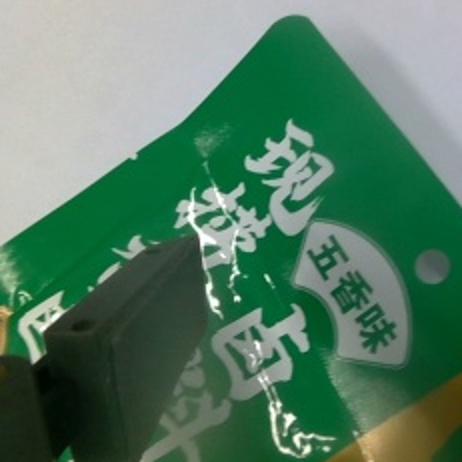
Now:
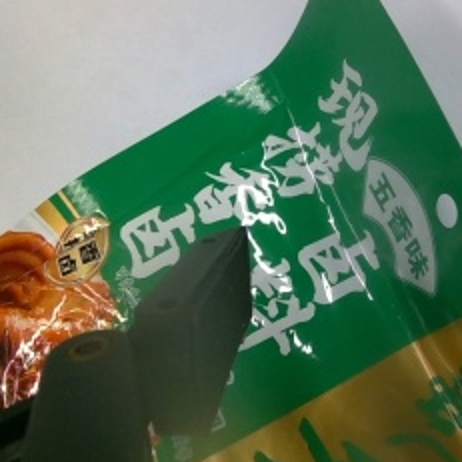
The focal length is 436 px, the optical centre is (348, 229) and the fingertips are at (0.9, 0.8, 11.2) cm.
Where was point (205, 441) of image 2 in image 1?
out of view
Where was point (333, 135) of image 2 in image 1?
[261, 196]
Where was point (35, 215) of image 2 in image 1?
out of view
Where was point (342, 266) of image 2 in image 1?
[264, 350]
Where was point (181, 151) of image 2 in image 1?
[87, 225]
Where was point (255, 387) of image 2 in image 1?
out of view
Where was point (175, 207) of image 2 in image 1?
[77, 291]
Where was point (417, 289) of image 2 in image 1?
[371, 365]
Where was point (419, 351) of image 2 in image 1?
[368, 445]
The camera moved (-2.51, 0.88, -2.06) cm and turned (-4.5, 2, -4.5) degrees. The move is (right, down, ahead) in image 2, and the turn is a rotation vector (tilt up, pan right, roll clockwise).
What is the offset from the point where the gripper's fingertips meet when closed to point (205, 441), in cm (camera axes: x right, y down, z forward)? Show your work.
In image 1: out of view, so can't triangulate
Depth by eye ≈ 12.0 cm
Right of the camera = (x − centre x) × depth ÷ focal length = (205 − 348) × 12.0 ÷ 436 = -3.9 cm
Down from the camera = (y − centre y) × depth ÷ focal length = (441 − 229) × 12.0 ÷ 436 = 5.8 cm
From the fingertips = (right, down, depth) − fingertips = (-3.9, 5.8, 12.0) − (0.9, 0.8, 11.2) = (-4.8, 5.0, 0.8) cm
Would the fingertips close on that exact spot? no
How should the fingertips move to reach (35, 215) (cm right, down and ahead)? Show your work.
In image 1: out of view, so can't triangulate
Depth by eye ≈ 15.3 cm
Right of the camera = (x − centre x) × depth ÷ focal length = (35 − 348) × 15.3 ÷ 436 = -11.0 cm
Down from the camera = (y − centre y) × depth ÷ focal length = (215 − 229) × 15.3 ÷ 436 = -0.5 cm
From the fingertips = (right, down, depth) − fingertips = (-11.0, -0.5, 15.3) − (0.9, 0.8, 11.2) = (-11.9, -1.3, 4.1) cm
Would the fingertips close on that exact spot? no
